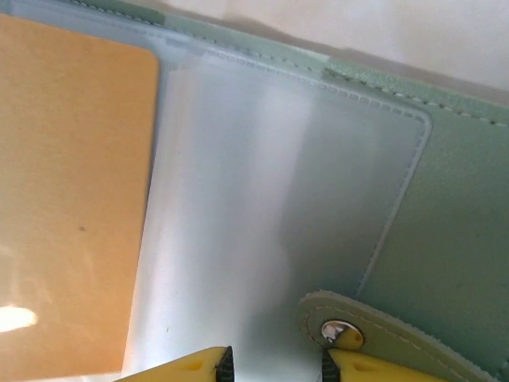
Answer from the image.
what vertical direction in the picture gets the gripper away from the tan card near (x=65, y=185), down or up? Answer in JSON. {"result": "down"}
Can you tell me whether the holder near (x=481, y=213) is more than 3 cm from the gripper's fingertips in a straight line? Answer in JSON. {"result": true}
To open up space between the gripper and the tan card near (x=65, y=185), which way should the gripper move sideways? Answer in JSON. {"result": "right"}
